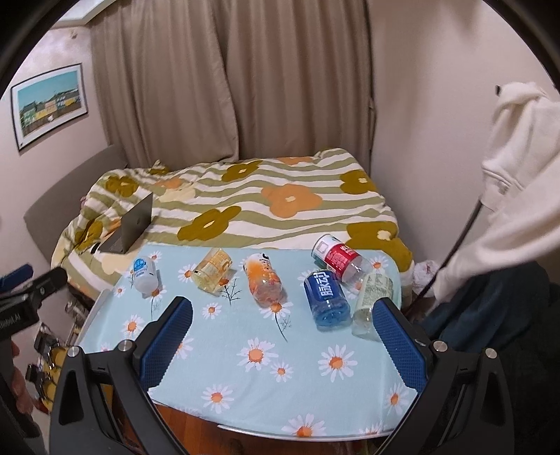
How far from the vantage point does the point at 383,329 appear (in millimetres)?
95

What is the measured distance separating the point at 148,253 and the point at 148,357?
58.8cm

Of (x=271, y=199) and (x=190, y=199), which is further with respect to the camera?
(x=190, y=199)

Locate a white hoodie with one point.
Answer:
(518, 182)

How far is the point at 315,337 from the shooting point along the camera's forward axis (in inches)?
13.55

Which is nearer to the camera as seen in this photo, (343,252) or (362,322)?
(362,322)

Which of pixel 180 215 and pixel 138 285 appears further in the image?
pixel 180 215

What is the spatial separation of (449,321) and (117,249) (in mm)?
1242

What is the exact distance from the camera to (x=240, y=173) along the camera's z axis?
1314 millimetres

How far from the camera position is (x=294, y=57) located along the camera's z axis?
3.471ft

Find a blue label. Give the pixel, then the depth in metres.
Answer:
(140, 265), 0.421 metres

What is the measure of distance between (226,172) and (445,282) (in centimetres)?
138.2

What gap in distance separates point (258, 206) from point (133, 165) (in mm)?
1490

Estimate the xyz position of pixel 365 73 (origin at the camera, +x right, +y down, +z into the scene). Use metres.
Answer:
(0.571, -1.108, 1.043)

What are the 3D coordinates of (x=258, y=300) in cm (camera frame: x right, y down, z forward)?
(-4.2, 11.6, 39.2)

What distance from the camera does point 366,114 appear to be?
3.993 feet

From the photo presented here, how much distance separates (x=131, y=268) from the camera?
1.640ft

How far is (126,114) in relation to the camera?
1.21 m

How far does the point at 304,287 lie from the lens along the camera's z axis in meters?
0.40
